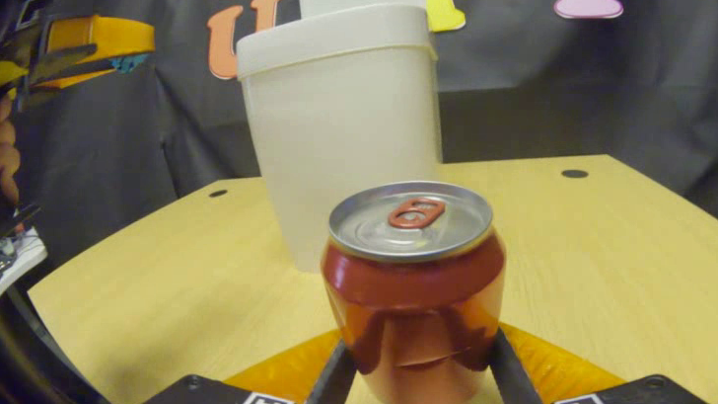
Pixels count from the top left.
From the viewpoint of this shot, is pixel (373, 339) under 60 millimetres away? (yes/no) No.
Pixel (405, 173) — depth? Measure in mm. No need to be exact. 305
For this image, is the camera closer to pixel (212, 193) or not, when compared with pixel (267, 361)? (yes/no) No.
How far back from the lens is pixel (404, 341)? Measure in mm. No need to be exact. 91
Depth to pixel (435, 258), please. Measure in mm. No need to be exact. 84
Pixel (366, 279) — depth? Measure in mm. No need to be exact. 90
